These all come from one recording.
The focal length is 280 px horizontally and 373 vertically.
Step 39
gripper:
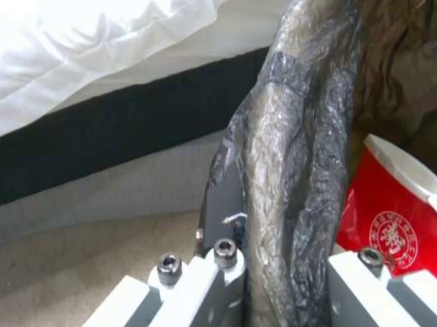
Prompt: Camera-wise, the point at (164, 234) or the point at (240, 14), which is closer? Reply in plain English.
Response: That's the point at (240, 14).

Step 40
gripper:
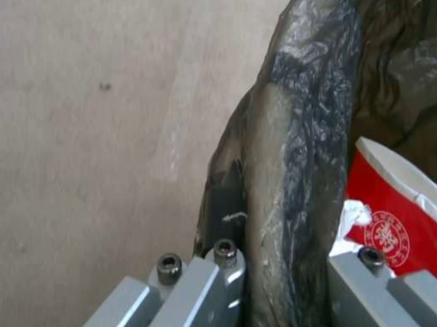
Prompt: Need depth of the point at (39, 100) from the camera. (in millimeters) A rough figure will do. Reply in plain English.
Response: 436 millimetres.

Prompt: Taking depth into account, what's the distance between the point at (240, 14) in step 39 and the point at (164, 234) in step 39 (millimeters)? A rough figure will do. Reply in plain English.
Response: That's roughly 409 millimetres.

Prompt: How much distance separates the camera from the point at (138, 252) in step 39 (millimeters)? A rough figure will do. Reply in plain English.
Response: The depth is 633 millimetres.

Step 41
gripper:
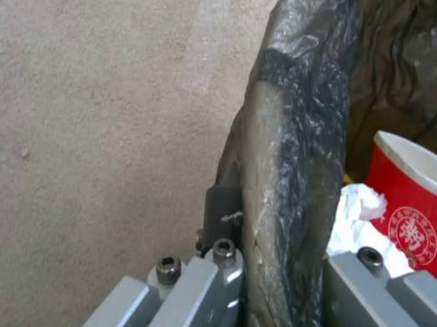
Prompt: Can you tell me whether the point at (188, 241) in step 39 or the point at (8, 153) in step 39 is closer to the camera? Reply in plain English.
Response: It looks like the point at (8, 153) in step 39 is nearer.

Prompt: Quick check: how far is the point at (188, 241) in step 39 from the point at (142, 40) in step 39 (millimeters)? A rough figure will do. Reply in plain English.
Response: roughly 377 millimetres

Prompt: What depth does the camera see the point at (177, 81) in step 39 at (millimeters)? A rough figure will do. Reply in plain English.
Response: It's about 500 millimetres away.

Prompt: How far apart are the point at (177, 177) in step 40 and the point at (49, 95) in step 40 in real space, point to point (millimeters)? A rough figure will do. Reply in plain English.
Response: The distance is about 234 millimetres.

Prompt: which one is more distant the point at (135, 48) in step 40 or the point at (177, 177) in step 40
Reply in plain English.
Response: That's the point at (135, 48) in step 40.

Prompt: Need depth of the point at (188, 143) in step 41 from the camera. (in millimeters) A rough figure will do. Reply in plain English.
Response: I'd say 408 millimetres.

